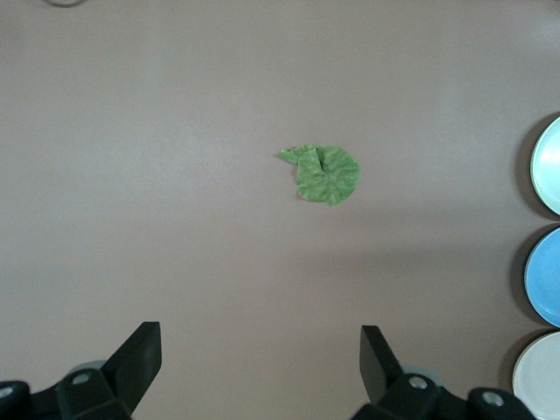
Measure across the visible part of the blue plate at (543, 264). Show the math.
Real span ≈ 14.4 cm
Opposite edges: (542, 239), (542, 318)
Apparent span = 318 - 239 = 79 px
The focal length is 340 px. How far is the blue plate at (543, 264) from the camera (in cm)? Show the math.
Depth = focal length × real span / apparent span = 340 × 14.4 / 79 = 62.0 cm
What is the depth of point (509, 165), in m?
0.604
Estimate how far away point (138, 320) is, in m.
0.631
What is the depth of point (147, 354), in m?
0.137
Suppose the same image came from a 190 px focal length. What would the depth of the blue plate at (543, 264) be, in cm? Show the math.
Depth = focal length × real span / apparent span = 190 × 14.4 / 79 = 34.6 cm
